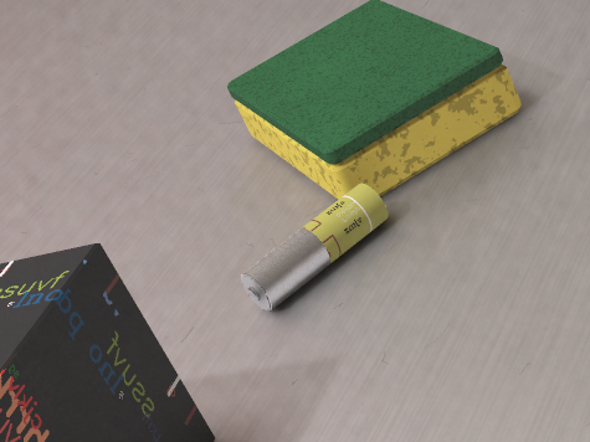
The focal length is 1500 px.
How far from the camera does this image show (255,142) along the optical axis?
58.2 cm

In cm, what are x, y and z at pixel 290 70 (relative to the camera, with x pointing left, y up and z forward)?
(0.2, 5.6, 56.0)

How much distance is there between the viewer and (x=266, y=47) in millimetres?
669

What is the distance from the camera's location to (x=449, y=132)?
1.627 ft

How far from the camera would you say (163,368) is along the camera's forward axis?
0.398 meters

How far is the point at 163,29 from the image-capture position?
75.9 centimetres

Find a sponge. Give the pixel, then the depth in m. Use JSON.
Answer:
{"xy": [374, 98], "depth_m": 0.503}

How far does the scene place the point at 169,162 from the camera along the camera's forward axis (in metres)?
0.603

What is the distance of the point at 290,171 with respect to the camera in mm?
545

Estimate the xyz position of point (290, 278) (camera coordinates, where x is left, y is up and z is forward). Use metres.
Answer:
(0.001, -0.018, 0.458)

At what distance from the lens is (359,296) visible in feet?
1.464

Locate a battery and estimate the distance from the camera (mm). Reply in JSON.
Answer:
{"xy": [314, 247], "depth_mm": 462}
